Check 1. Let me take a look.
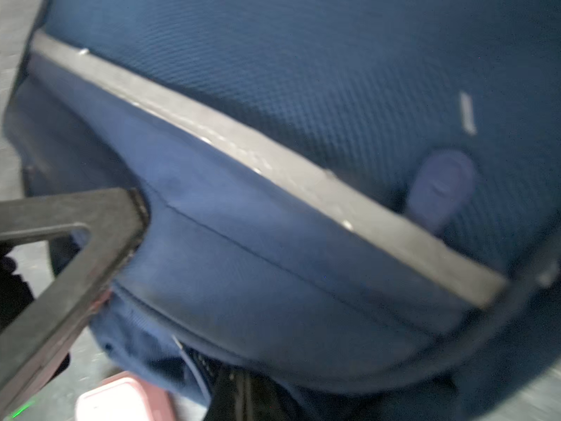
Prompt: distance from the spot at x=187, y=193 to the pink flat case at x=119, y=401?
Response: approximately 23.1 cm

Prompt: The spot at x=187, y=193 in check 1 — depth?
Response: approximately 6.4 cm

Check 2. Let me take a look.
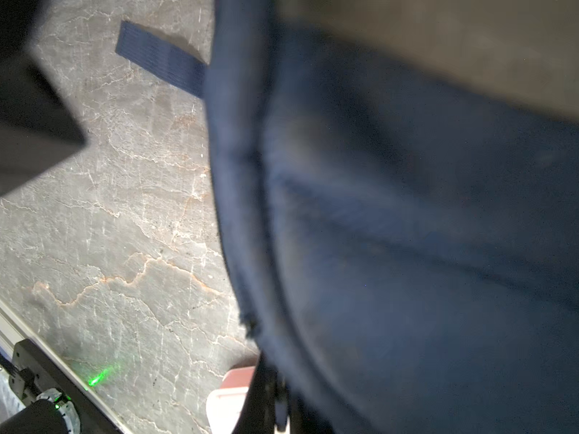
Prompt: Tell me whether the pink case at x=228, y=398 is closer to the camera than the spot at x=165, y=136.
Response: yes

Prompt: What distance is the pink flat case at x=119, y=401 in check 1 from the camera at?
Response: approximately 18.6 cm

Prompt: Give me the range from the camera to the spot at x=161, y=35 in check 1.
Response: approximately 6.7 cm

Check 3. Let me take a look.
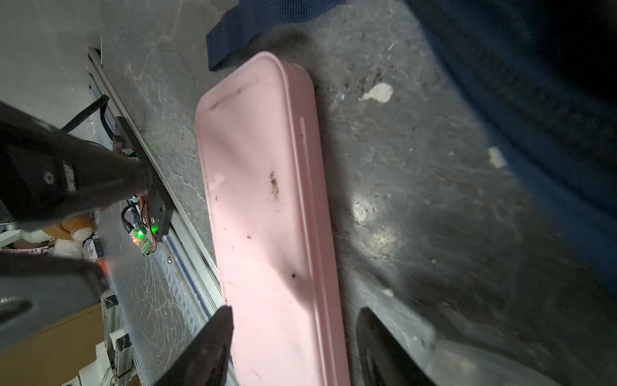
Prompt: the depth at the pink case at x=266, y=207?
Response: approximately 11.6 cm

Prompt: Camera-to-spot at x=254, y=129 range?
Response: approximately 11.2 cm

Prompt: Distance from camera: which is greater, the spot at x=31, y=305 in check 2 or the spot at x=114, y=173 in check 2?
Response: the spot at x=31, y=305 in check 2

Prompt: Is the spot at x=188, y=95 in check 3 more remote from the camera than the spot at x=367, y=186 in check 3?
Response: yes

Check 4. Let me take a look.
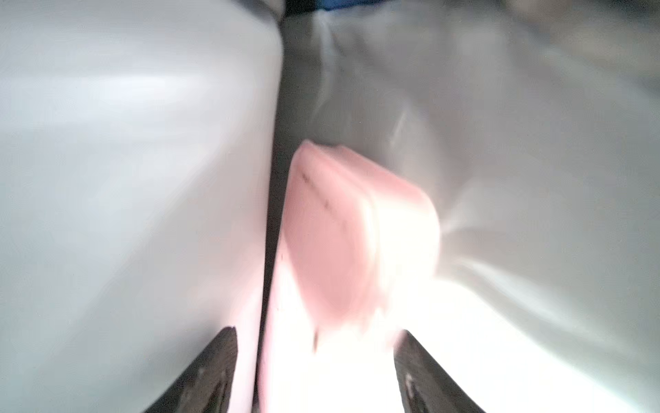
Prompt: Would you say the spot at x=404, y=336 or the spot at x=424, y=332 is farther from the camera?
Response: the spot at x=424, y=332

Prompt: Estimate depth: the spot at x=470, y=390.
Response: approximately 12.1 cm

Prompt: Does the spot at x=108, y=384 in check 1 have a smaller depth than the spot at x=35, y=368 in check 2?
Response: yes

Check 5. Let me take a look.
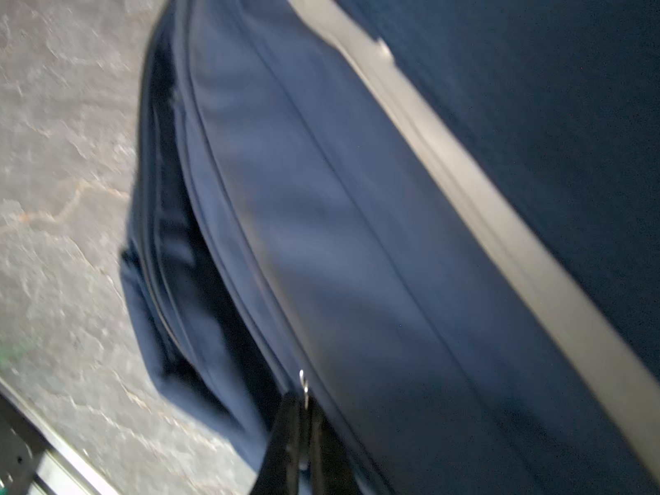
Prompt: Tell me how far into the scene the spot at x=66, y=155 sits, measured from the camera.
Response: approximately 19.4 cm

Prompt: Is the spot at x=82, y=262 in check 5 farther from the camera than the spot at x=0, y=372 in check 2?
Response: no

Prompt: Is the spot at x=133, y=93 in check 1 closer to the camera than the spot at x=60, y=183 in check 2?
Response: yes

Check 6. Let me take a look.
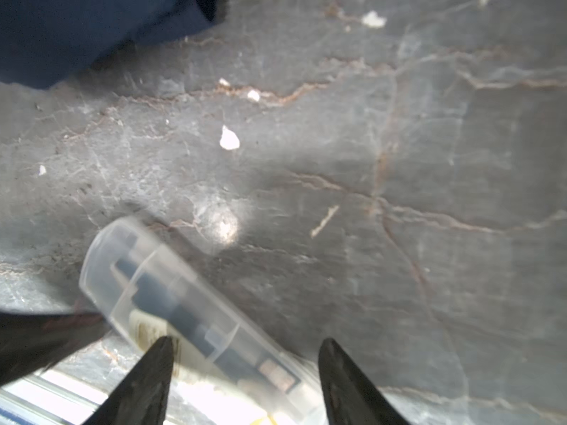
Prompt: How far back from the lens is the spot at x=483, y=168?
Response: approximately 8.2 cm

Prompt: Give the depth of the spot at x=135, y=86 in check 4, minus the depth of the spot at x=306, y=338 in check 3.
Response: -5.4 cm

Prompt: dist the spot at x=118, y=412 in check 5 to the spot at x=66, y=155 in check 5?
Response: approximately 18.5 cm

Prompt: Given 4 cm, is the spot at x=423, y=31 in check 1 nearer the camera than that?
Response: no

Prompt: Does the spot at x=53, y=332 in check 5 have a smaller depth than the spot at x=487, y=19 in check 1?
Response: no

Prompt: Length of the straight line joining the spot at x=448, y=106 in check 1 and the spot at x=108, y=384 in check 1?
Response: approximately 28.6 cm

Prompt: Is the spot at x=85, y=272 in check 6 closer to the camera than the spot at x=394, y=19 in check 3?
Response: no

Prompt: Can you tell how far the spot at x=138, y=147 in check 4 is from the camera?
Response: approximately 6.3 cm

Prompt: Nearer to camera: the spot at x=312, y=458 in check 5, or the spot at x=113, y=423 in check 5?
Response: the spot at x=312, y=458 in check 5

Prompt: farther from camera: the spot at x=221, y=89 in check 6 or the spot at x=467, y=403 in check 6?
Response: the spot at x=467, y=403 in check 6

